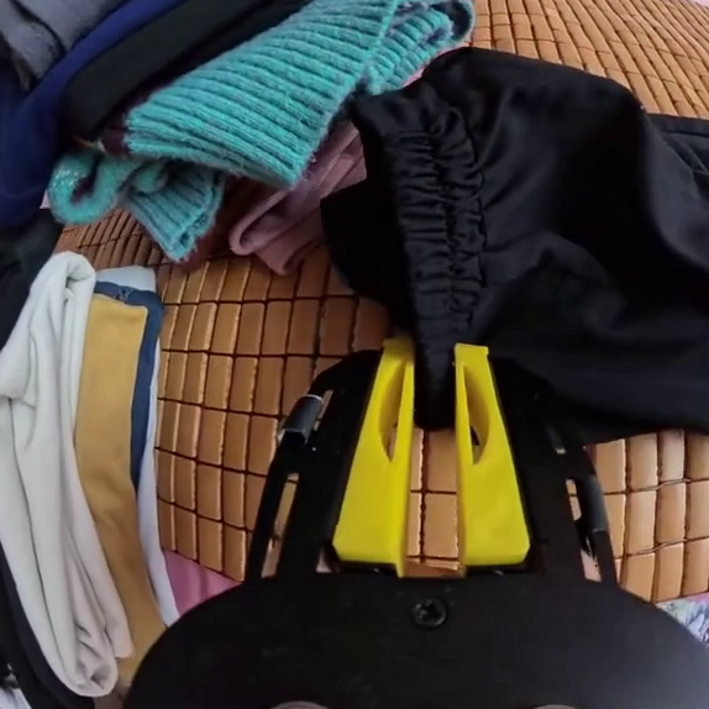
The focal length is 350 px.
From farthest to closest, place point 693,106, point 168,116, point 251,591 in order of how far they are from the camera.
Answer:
1. point 693,106
2. point 168,116
3. point 251,591

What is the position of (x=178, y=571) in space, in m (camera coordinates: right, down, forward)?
(-0.152, 0.171, 0.240)

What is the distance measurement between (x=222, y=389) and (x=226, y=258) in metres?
0.10

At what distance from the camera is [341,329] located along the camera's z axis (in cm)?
22.7

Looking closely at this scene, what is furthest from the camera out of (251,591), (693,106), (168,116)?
(693,106)

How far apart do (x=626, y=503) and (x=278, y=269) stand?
0.27 metres

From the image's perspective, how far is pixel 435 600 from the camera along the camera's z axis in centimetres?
4.8

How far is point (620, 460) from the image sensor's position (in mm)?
156

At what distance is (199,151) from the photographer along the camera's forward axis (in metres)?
0.14

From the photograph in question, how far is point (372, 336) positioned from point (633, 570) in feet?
0.72

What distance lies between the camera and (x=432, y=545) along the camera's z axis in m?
0.18

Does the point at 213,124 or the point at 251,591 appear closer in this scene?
the point at 251,591

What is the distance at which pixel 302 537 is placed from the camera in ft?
0.22

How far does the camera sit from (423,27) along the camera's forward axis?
14.4 cm

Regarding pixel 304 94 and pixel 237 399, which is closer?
pixel 304 94

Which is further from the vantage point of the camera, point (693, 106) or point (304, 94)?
point (693, 106)

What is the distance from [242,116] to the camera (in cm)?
13.5

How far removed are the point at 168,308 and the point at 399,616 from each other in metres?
0.30

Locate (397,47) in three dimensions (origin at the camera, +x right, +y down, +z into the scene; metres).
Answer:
(0.013, -0.172, 0.151)

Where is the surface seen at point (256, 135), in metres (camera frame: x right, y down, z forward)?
(-0.049, -0.097, 0.140)

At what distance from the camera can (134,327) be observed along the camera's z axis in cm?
20.9

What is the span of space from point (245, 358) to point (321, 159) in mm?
149

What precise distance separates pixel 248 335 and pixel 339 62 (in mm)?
182
